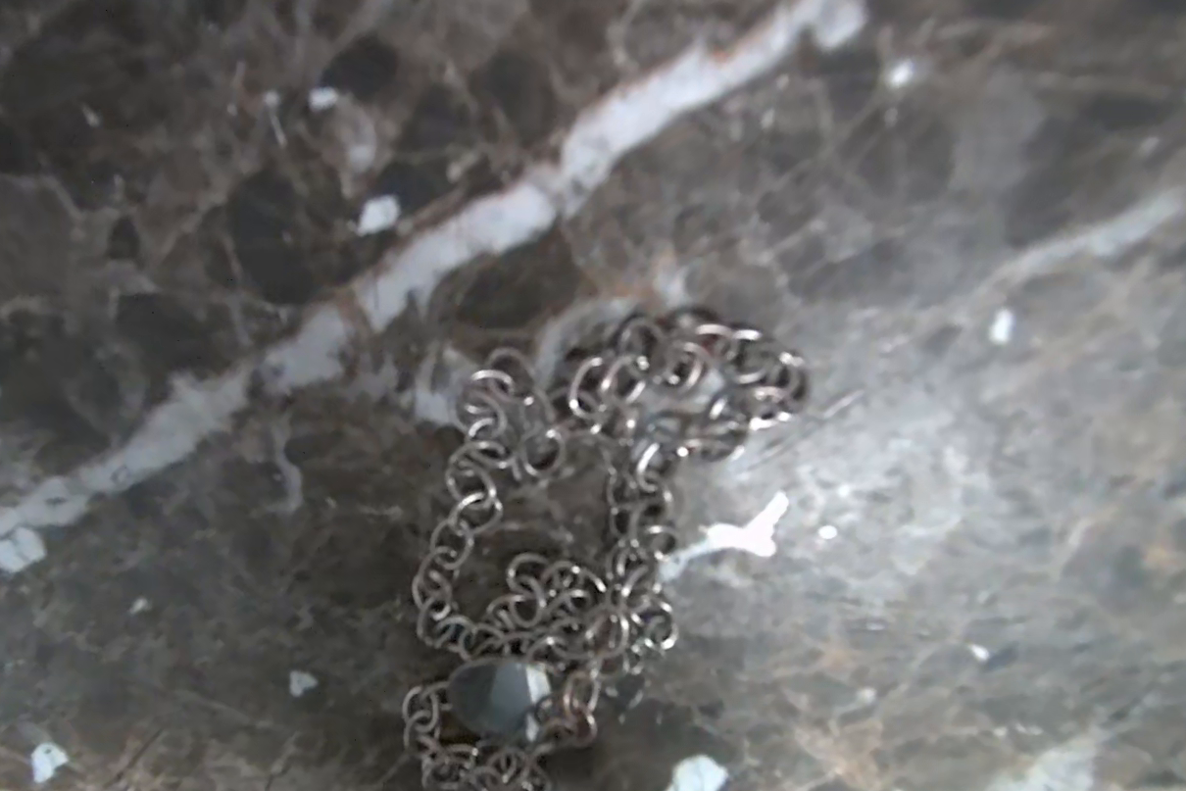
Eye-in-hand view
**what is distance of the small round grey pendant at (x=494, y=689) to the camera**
Close to 3.7 inches.

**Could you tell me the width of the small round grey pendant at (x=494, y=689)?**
Somewhere near 0.5 inches.

